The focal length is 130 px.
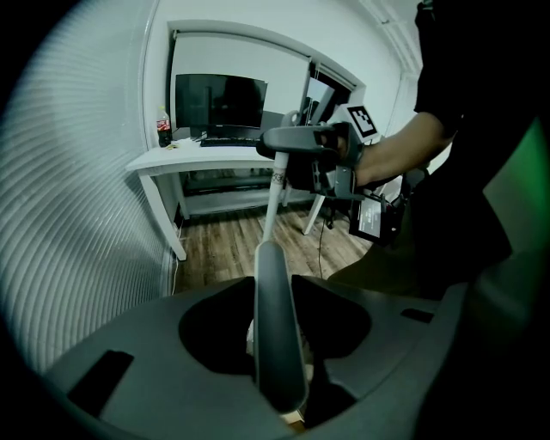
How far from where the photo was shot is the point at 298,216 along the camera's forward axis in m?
1.51

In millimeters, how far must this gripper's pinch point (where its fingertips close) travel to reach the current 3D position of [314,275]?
1007

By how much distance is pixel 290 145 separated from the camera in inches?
5.91

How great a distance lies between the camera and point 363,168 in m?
0.18

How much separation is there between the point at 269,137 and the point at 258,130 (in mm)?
1053

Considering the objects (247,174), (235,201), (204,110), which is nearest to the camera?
(204,110)

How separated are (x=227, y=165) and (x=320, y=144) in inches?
20.76

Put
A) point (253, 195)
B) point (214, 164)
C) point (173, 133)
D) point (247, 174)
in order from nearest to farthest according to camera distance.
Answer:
point (214, 164) < point (173, 133) < point (253, 195) < point (247, 174)

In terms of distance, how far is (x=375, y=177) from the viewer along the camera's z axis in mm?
182

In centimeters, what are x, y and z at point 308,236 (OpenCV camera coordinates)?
(35.2, 19.6, 127.8)

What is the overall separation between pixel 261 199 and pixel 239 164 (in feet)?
3.15

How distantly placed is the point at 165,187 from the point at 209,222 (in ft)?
1.66

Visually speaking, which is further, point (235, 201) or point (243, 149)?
point (235, 201)

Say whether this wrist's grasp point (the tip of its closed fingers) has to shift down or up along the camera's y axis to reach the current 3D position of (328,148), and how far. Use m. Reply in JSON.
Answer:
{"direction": "up", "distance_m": 0.151}

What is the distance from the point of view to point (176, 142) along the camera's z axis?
0.69m

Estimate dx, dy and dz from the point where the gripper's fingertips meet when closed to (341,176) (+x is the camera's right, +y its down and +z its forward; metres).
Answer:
(0.098, -0.117, 0.072)

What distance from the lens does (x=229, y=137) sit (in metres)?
0.91

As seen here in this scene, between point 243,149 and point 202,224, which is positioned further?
point 202,224

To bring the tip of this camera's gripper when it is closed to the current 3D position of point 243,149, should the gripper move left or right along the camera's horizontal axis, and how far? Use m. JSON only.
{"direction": "left", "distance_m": 0.176}

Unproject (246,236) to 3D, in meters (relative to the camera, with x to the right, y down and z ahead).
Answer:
(-0.245, 0.175, 1.150)

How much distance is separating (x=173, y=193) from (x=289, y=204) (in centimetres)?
131.1

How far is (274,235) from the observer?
4.018 ft

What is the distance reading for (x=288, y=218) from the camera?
1.44 metres

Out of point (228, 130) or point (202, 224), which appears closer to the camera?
point (228, 130)

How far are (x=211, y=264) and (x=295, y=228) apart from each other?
0.86 meters

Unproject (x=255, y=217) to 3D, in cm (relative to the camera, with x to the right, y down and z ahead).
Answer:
(-18.8, 0.4, 136.4)

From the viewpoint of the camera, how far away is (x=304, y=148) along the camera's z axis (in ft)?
0.50
